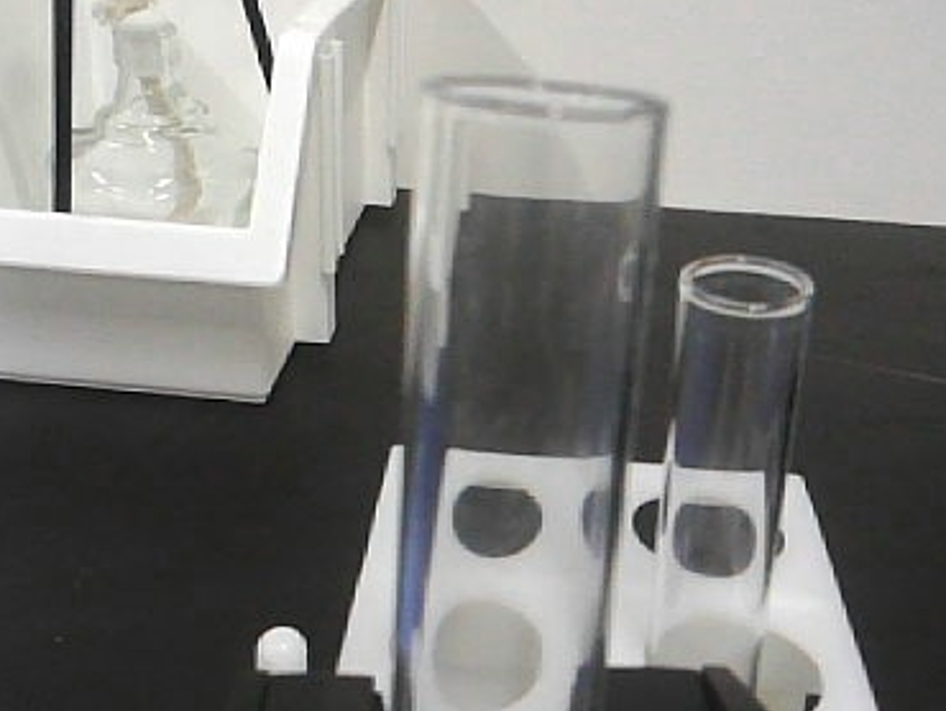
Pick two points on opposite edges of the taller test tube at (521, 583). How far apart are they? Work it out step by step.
Physical size ≈ 1.6 cm
Edge pixels: (400, 573), (604, 590)
Size in pixels = √((604 − 400)² + (590 − 573)²) = 205 px
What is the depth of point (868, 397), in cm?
43.9
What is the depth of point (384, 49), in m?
0.52
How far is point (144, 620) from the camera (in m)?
0.32
